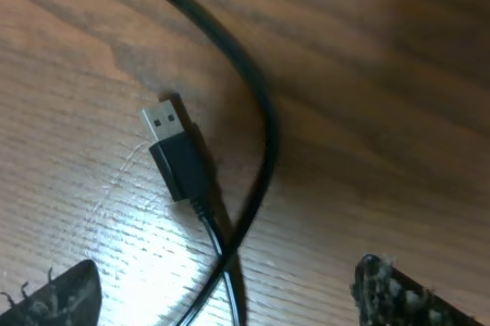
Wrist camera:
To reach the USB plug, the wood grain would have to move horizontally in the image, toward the left.
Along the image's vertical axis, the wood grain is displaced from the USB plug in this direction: up.
